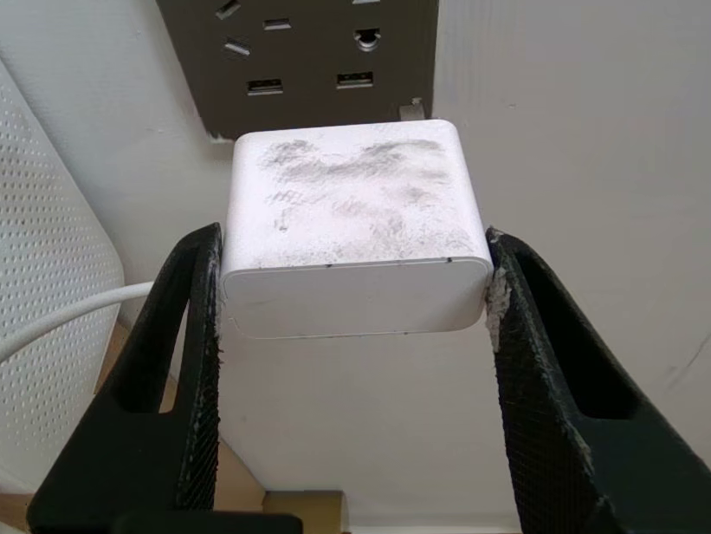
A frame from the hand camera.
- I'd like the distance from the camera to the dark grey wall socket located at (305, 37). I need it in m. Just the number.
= 0.17
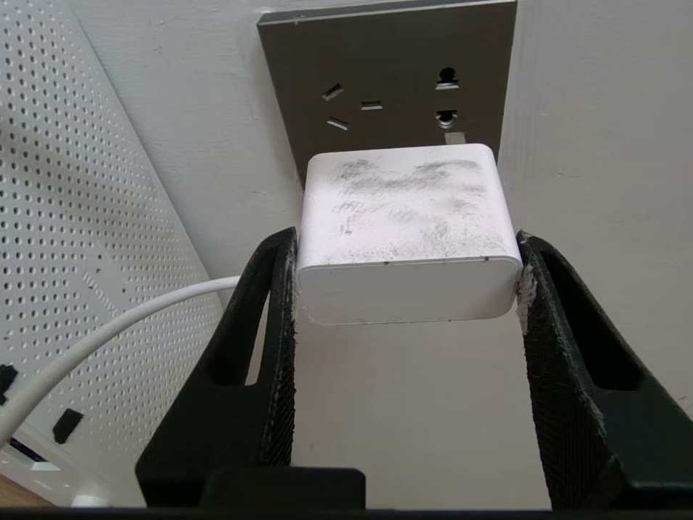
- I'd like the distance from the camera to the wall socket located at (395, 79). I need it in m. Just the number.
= 0.16
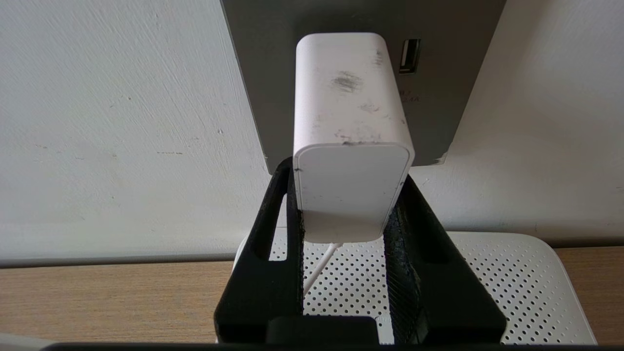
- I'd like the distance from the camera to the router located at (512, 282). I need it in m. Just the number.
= 0.19
